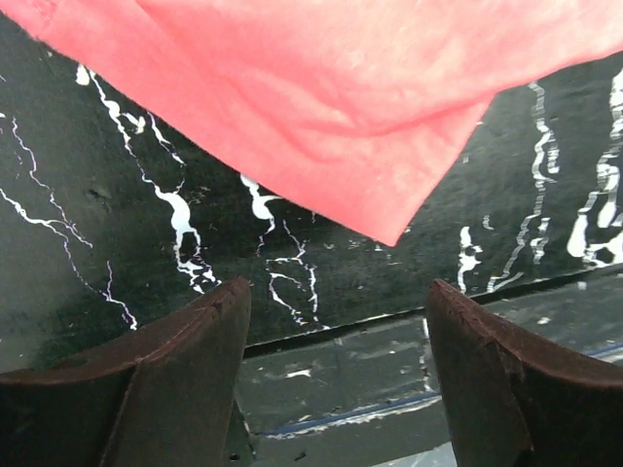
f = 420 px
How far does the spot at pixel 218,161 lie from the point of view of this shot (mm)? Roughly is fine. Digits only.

170

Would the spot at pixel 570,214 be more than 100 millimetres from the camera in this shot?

Yes

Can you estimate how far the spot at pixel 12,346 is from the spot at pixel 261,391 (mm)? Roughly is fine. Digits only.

120

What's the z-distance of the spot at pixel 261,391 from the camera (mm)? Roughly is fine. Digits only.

236

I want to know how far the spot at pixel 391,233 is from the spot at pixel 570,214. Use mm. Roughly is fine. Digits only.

100

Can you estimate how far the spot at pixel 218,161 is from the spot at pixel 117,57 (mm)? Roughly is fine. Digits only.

48

